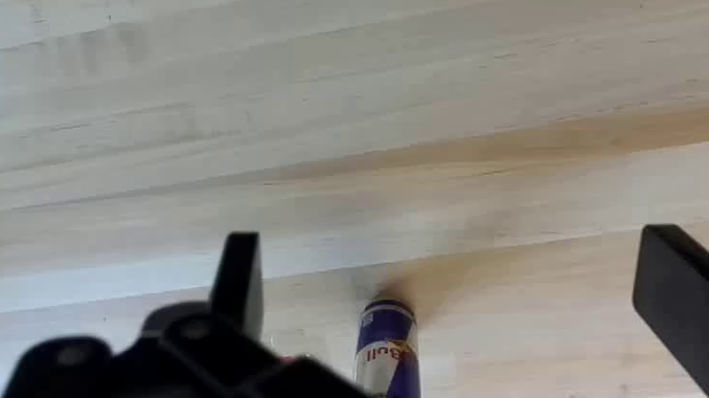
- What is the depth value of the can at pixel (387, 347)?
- The camera is 0.564m from the can at pixel (387, 347).
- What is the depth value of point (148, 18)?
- The camera is 0.534m from point (148, 18).
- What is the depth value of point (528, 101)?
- The camera is 0.543m from point (528, 101).
